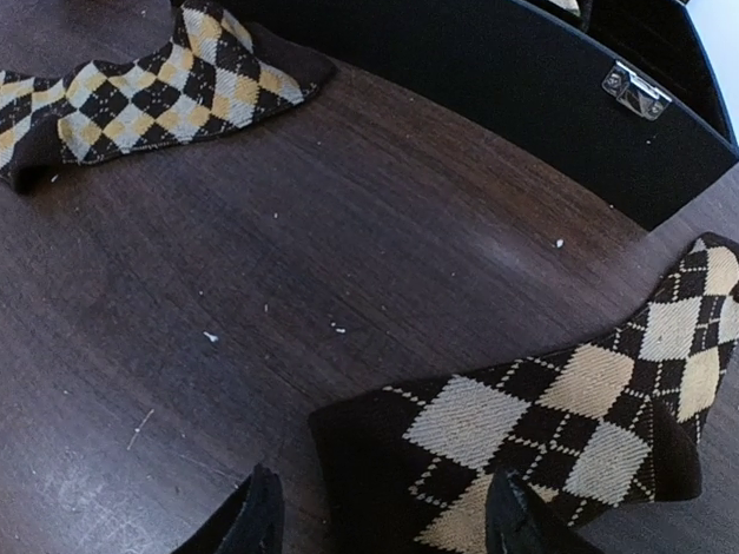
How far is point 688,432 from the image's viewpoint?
0.470ft

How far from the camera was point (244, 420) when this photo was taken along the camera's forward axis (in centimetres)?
12.8

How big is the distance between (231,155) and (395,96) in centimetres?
9.3

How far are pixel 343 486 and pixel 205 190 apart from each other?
130 millimetres

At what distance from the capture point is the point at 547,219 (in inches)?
7.21

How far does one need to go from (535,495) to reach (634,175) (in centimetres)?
17.5

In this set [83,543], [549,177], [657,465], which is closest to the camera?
[83,543]

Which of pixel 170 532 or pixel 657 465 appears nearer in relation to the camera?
pixel 170 532

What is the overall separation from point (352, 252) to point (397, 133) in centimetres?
7.1

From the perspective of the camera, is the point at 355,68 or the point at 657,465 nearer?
the point at 657,465

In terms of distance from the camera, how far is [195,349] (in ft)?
0.442

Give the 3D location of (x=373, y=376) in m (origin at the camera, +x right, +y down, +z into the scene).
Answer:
(0.001, 0.036, 0.141)

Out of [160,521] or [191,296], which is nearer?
[160,521]

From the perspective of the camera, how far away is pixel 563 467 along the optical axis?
0.429 ft

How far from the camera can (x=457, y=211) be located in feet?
0.576

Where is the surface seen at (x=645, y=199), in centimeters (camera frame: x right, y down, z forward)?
(15.0, -4.2, 17.9)

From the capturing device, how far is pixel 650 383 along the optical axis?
15.1 cm

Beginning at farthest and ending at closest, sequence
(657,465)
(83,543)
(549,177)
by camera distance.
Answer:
1. (549,177)
2. (657,465)
3. (83,543)

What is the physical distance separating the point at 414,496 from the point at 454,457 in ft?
0.066

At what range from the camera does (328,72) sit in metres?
0.197

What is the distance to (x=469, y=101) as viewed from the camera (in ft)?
0.628

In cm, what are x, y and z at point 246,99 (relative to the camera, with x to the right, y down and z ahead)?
(-5.7, -8.2, 16.7)

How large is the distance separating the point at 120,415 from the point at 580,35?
23.5 cm
